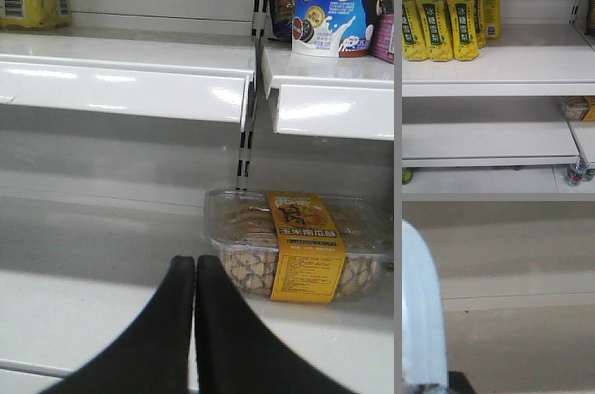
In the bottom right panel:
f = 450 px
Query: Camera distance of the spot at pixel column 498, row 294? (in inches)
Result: About 25.5 in from the camera.
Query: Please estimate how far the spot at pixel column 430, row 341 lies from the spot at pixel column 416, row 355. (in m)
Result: I get 0.005 m.
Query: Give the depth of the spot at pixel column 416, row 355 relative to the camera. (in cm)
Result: Its depth is about 9.3 cm.
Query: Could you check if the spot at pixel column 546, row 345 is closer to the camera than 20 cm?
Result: No
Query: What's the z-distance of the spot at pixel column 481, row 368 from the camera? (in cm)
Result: 48.8 cm, roughly.
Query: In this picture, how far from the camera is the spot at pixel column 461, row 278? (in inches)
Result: Looks like 25.4 in.
